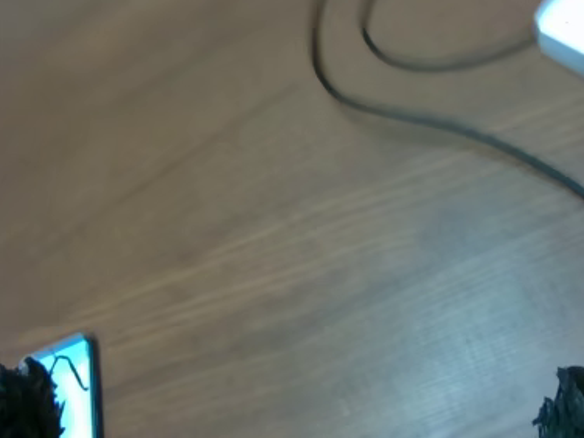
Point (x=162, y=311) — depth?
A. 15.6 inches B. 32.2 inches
A.
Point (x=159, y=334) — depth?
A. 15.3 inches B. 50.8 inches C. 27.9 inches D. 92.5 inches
A.
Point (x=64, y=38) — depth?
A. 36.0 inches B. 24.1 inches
B.
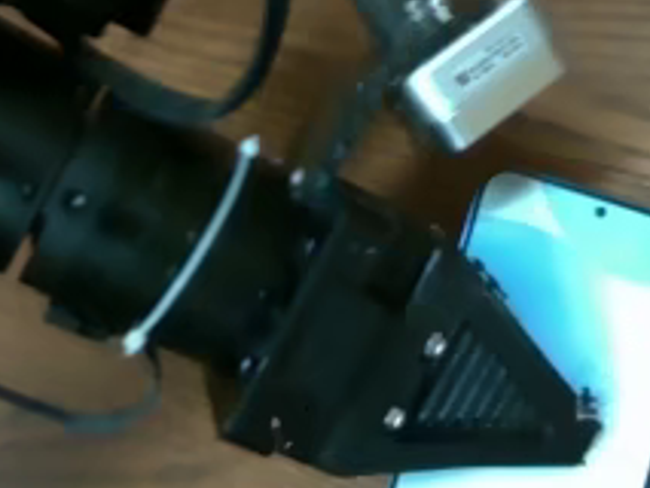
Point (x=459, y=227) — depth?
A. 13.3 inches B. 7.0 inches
A.
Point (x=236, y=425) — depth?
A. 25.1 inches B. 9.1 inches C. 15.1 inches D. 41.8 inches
B.
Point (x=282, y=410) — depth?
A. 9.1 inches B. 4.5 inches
A.
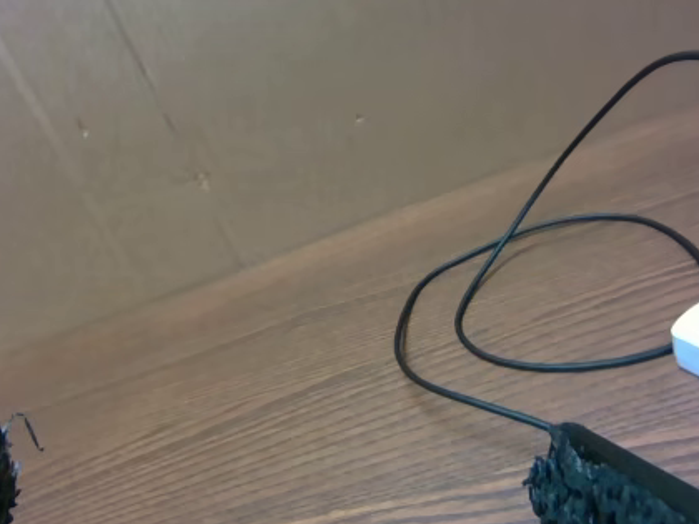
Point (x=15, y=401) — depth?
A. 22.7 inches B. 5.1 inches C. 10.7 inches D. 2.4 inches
A.
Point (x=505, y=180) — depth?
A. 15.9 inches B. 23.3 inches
B.
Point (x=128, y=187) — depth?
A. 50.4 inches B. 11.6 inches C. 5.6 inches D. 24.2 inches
D.
